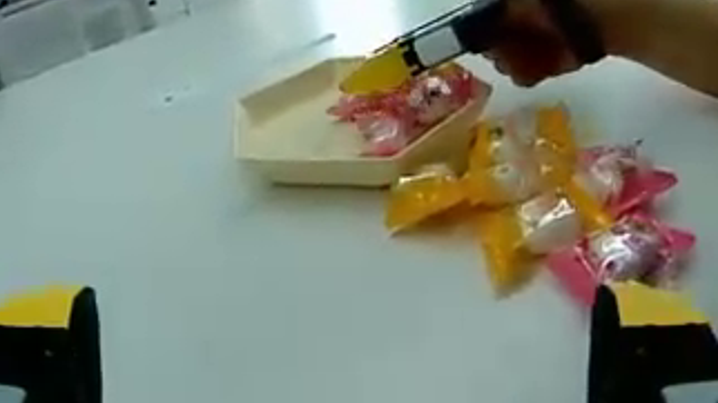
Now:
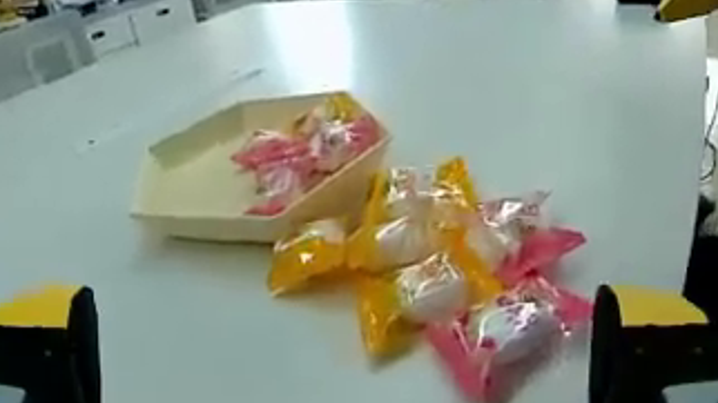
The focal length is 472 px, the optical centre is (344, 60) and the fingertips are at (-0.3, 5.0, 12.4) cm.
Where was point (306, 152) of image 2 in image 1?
[407, 103]
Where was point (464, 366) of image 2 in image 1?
[588, 286]
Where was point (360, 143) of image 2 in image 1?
[460, 96]
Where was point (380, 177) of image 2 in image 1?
[482, 126]
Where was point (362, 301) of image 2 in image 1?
[483, 234]
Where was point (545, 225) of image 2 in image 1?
[642, 167]
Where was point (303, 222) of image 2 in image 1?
[417, 164]
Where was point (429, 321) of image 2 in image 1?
[549, 249]
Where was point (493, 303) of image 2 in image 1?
[608, 232]
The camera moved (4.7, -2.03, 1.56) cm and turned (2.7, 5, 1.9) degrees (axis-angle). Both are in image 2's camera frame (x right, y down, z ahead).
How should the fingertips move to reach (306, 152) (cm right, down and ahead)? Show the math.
In image 1: (407, 103)
Lens distortion: small
With the camera's turn undone = (407, 103) rotated by (-2.7, -5, -1.9) degrees = (367, 124)
Disparity in x = 367 − 306 = 61 px
Pixels from centre = 367 − 344 = 23 px
Depth = (focal length × move right − pixels from centre × move ahead) / disparity = (472 × 4.7 − 23 × 1.56) / 61 = (2218.4 − 35.88) / 61 = 2182.52 / 61 = 35.8 cm
Right of the camera = (x − centre x) × depth / focal length = (306 − 344) × 35.8 / 472 = -2.9 cm
Down from the camera = (y − centre y) × depth / focal length = (152 − 60) × 35.8 / 472 = 7.0 cm
Offset = (right, down, depth) − fingertips = (-2.9, 7.0, 35.8) − (-0.3, 5.0, 12.4) = (-2.6, 2.0, 23.4) cm
Between the fingers? no
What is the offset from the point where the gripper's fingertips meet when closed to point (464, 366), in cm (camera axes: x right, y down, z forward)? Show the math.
In image 1: (588, 286)
Lens distortion: too large to triangulate
Depth ≈ 15.5 cm
Right of the camera ≈ 4.8 cm
Down from the camera ≈ 12.3 cm
Offset = (right, down, depth) − fingertips = (4.8, 12.3, 15.5) − (-0.3, 5.0, 12.4) = (5.1, 7.3, 3.1) cm
Between the fingers? no
